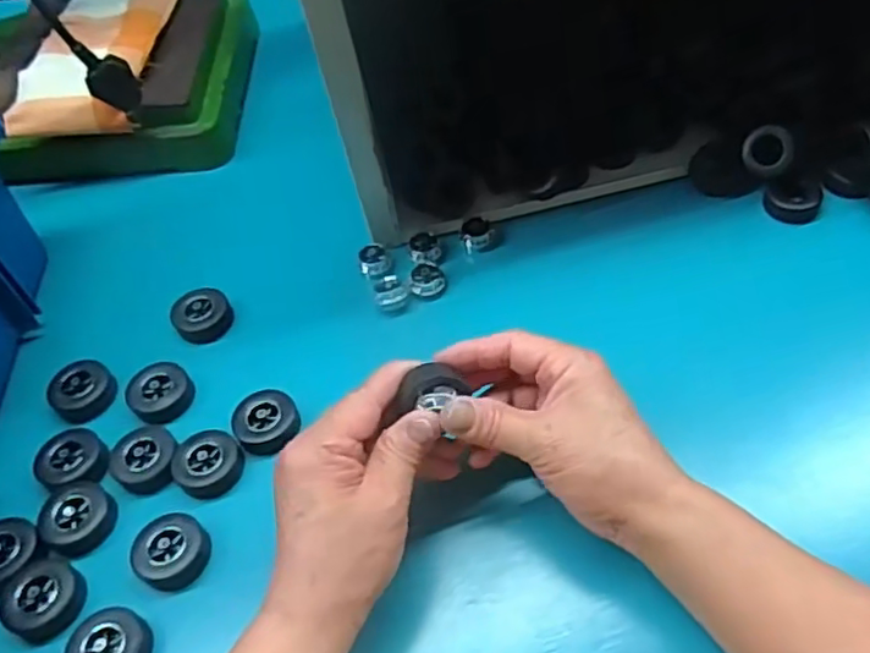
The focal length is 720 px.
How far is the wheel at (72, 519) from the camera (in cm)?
40.0
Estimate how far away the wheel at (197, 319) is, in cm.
48.7
